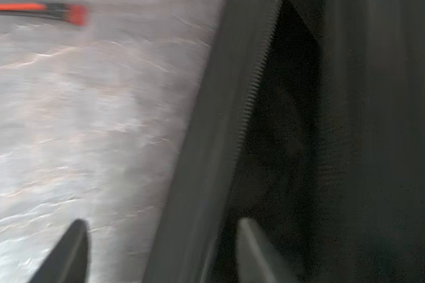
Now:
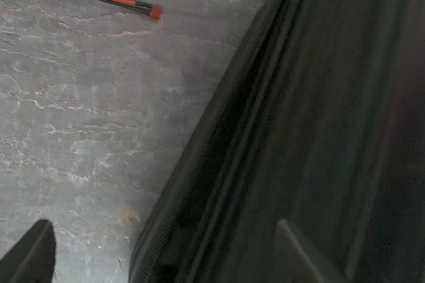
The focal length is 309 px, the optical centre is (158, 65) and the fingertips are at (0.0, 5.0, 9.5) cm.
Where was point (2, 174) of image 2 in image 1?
out of view
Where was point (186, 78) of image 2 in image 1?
[142, 104]
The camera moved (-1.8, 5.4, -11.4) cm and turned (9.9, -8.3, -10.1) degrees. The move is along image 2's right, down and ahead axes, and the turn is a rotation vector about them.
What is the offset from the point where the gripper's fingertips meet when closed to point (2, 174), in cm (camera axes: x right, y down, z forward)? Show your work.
In image 1: out of view, so can't triangulate
Depth by eye ≈ 28.5 cm
Right of the camera ≈ -14.5 cm
Down from the camera ≈ 9.5 cm
Offset = (right, down, depth) − fingertips = (-14.5, 9.5, 28.5) − (0.0, 5.0, 9.5) = (-14.5, 4.5, 19.0) cm
Between the fingers? no
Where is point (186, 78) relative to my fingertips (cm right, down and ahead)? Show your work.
In image 1: (142, 104)
Lens distortion: small
Without the rotation = (142, 104) rotated by (-9.9, 8.3, 10.1) degrees = (175, 160)
Parallax in y = 160 − 78 = 82 px
Pixels from centre = 160 − 65 = 95 px
Depth = (focal length × move down − pixels from centre × move ahead) ÷ parallax = (309 × 5.4 − 95 × (-11.4)) ÷ 82 = (1668.6 − (-1083)) ÷ 82 = 2751.6 ÷ 82 = 33.6 cm
Right of the camera = (x − centre x) × depth ÷ focal length = (186 − 158) × 33.6 ÷ 309 = 3.0 cm
Down from the camera = (y − centre y) × depth ÷ focal length = (78 − 65) × 33.6 ÷ 309 = 1.4 cm
Offset = (right, down, depth) − fingertips = (3.0, 1.4, 33.6) − (0.0, 5.0, 9.5) = (3.0, -3.6, 24.1) cm
Between the fingers? no
